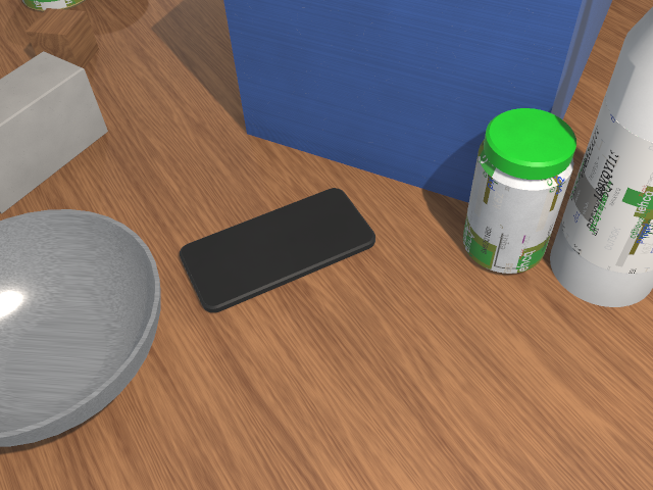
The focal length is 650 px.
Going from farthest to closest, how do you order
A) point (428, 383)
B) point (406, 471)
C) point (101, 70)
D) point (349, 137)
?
point (101, 70) → point (349, 137) → point (428, 383) → point (406, 471)

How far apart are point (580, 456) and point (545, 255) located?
159mm

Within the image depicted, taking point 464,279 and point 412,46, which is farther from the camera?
point 464,279

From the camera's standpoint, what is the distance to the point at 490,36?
0.43 m

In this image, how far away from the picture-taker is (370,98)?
51.0 centimetres

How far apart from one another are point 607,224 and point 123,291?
0.34 metres

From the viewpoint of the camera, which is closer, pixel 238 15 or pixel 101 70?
pixel 238 15

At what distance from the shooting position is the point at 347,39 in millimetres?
480

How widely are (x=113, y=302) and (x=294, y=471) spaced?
0.18 metres

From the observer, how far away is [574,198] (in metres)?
0.44

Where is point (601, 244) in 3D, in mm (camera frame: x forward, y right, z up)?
(431, 181, 0)

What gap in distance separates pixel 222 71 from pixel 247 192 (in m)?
0.18

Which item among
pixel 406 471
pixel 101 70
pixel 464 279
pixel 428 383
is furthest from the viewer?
pixel 101 70

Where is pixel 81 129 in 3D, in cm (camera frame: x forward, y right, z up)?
(59.1, -22.2, 10.5)

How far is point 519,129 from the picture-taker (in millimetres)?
428

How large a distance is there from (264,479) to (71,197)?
1.011 feet

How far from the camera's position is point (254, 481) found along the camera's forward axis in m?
0.40

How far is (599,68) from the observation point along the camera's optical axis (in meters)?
0.65

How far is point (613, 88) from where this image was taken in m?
0.37

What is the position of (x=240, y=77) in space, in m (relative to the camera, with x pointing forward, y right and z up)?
(0.561, -0.074, 0.144)

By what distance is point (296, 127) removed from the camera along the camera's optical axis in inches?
22.56

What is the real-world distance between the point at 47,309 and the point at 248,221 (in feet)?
0.54
